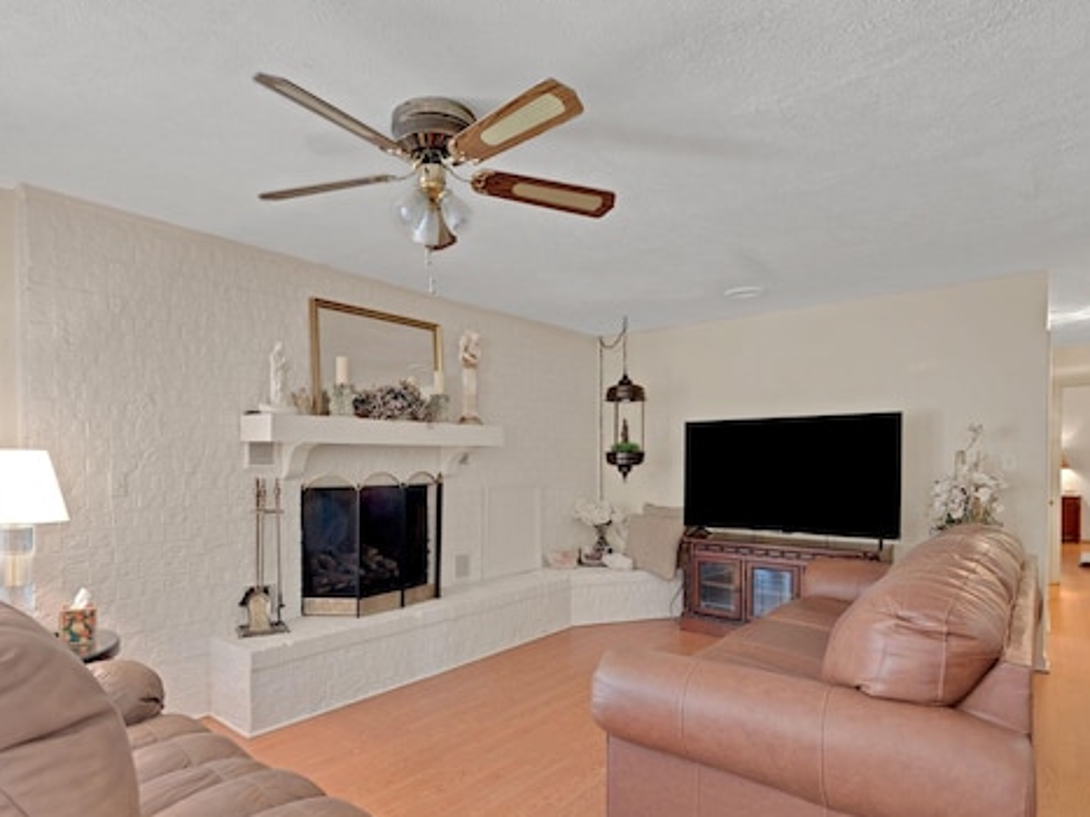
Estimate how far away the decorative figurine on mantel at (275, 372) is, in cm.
348.8
